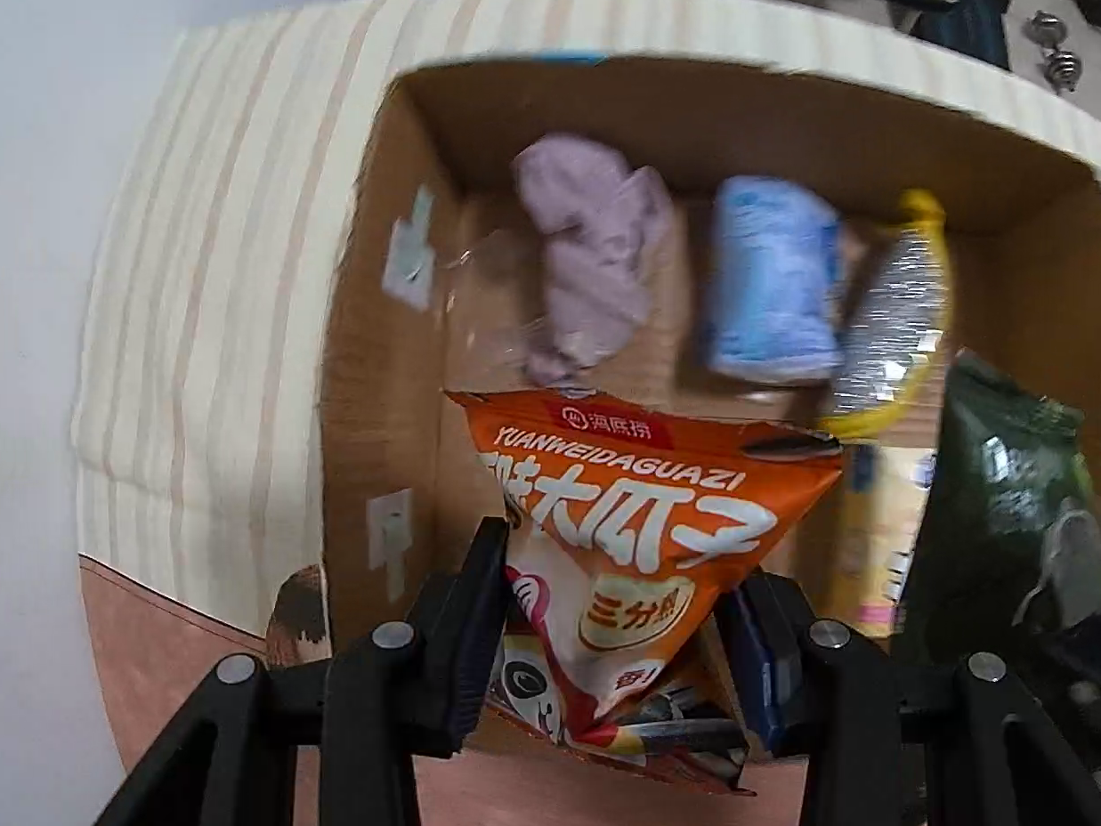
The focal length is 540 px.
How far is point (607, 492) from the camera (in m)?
0.09
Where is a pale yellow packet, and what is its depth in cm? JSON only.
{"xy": [870, 530], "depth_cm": 21.5}
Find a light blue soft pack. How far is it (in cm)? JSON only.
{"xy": [773, 281], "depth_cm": 22.2}
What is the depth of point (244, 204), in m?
0.27
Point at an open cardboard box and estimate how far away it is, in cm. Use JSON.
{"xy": [390, 281], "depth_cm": 19.2}
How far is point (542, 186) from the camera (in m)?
0.20
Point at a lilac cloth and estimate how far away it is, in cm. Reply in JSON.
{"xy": [590, 263], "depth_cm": 21.3}
